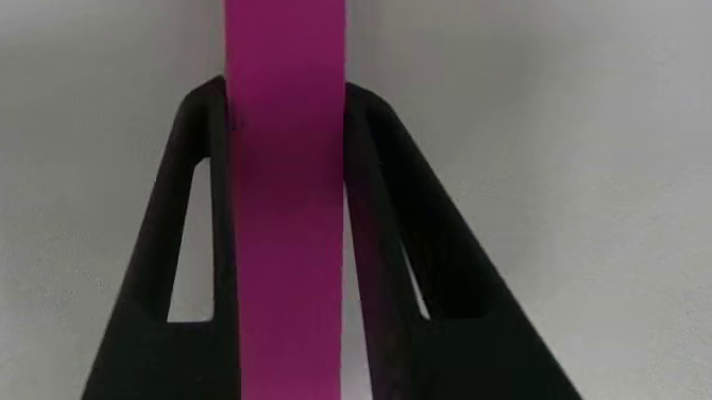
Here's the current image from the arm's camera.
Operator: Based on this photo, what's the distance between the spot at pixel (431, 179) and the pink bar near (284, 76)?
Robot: About 2.8 centimetres
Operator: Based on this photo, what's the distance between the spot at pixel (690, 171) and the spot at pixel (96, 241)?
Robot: About 11.7 centimetres
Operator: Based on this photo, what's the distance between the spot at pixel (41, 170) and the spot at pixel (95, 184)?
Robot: About 1.0 centimetres
